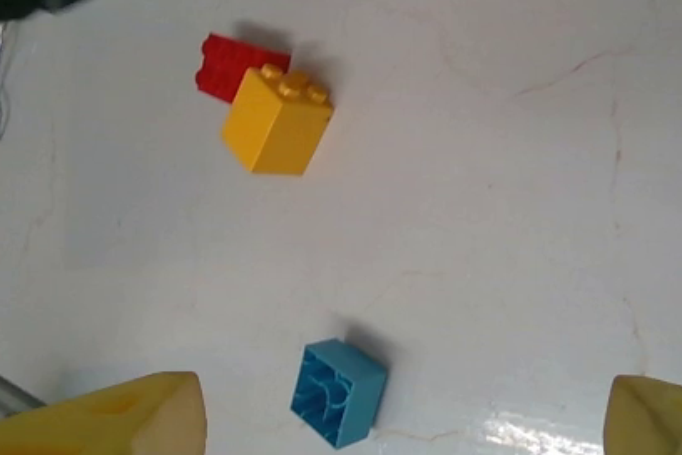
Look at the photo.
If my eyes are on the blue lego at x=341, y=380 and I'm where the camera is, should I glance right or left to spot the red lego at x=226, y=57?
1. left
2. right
1.
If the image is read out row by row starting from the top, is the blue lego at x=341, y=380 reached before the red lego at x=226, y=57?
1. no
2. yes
1.
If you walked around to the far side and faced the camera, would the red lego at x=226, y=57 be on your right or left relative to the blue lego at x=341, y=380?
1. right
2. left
1.
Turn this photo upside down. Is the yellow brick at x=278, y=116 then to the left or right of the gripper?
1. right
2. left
1.
